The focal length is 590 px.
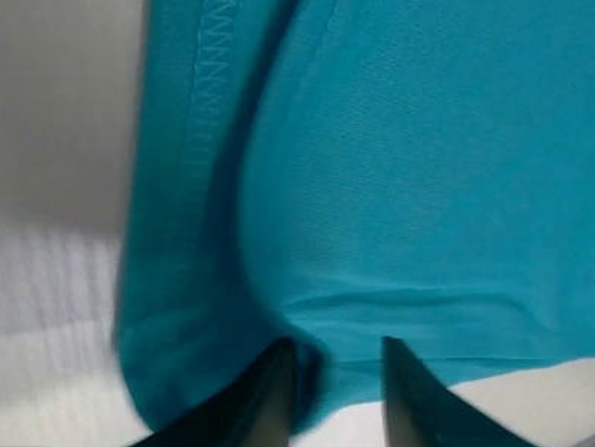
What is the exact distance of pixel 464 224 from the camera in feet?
0.591

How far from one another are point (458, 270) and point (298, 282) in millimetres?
64

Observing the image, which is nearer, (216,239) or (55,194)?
(55,194)

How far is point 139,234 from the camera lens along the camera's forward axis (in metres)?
0.127

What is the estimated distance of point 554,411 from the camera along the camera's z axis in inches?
14.03

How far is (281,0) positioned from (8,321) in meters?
0.086

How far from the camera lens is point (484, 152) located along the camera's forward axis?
0.166 meters

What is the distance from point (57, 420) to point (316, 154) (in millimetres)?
95

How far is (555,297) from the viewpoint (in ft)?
0.771

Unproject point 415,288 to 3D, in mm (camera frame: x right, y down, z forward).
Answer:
(39, 21, 187)

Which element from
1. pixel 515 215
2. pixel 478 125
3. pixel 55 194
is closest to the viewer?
pixel 55 194

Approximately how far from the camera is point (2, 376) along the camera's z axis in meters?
0.134

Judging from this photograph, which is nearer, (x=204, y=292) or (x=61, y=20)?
(x=61, y=20)

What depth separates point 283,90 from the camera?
0.397ft

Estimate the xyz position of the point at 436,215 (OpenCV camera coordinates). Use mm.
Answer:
(41, -2, 171)

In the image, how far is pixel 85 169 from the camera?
0.376 feet

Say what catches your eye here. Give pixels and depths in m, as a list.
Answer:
- teal t-shirt [488,139]: 0.163 m

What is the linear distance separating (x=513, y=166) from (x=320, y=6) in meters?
0.091
